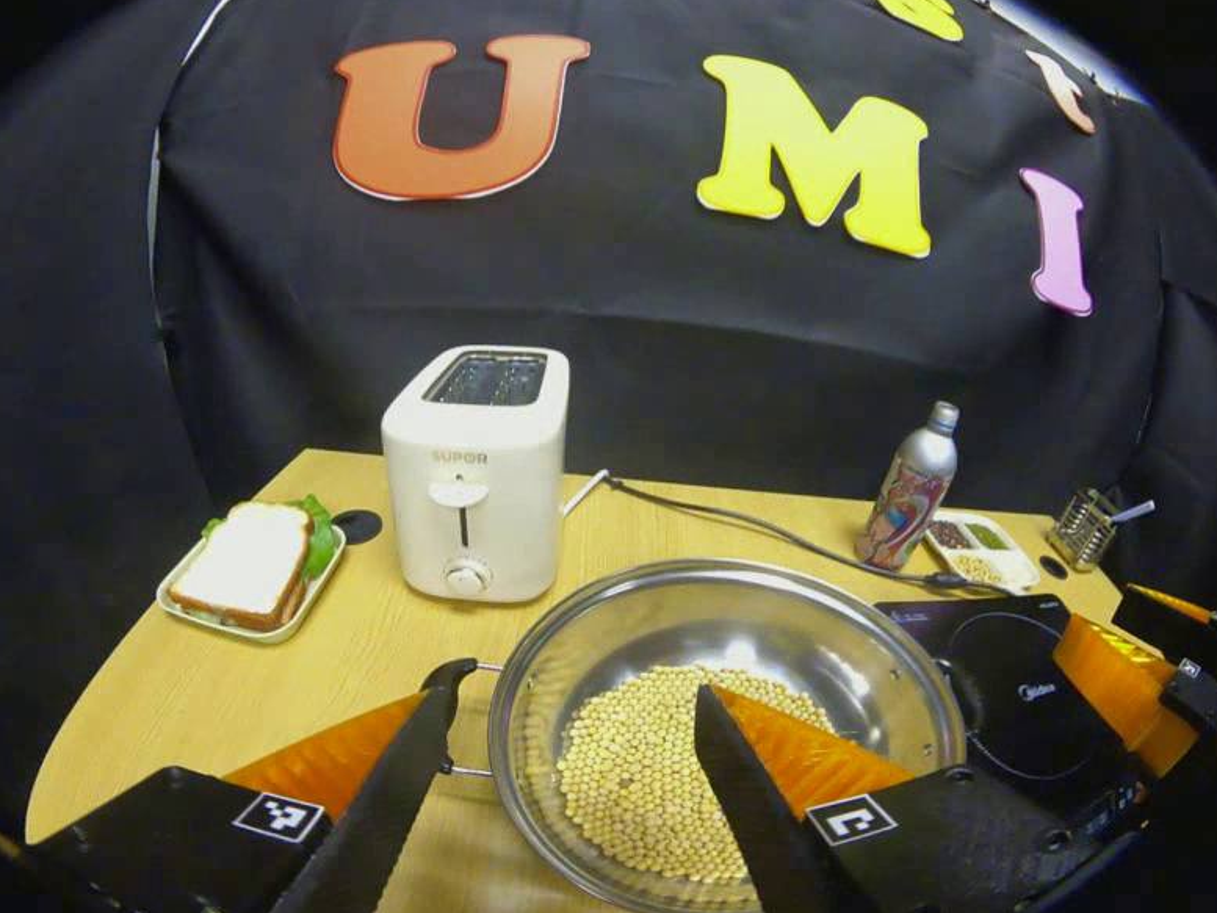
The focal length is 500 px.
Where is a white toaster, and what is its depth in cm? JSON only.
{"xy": [473, 423], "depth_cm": 28.9}
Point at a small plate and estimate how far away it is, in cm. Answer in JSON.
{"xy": [223, 627], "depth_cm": 26.4}
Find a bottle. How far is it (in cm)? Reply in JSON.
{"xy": [926, 454], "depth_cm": 34.8}
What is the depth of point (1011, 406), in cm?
57.4
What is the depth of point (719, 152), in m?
0.430
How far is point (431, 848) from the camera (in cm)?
17.7
